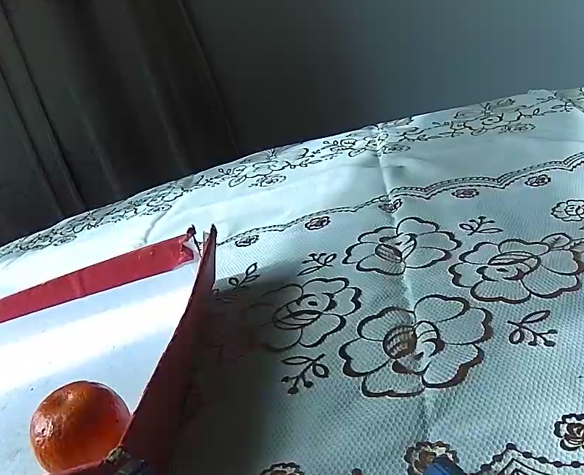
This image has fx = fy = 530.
<question>Range to the spot at pixel (302, 379) in cm?</question>
<answer>~22.2 centimetres</answer>
<question>Please verify whether the lens is less than 240 centimetres from the spot at pixel (347, 69).</question>
<answer>Yes</answer>
<question>I need the actual distance from the spot at pixel (386, 305) to the spot at pixel (548, 380), not the on-screen one. Measure in cm.</question>
<answer>~9.3 centimetres</answer>
<question>Which one is more in the foreground, the spot at pixel (386, 305) or the spot at pixel (282, 419)?</question>
<answer>The spot at pixel (282, 419)</answer>
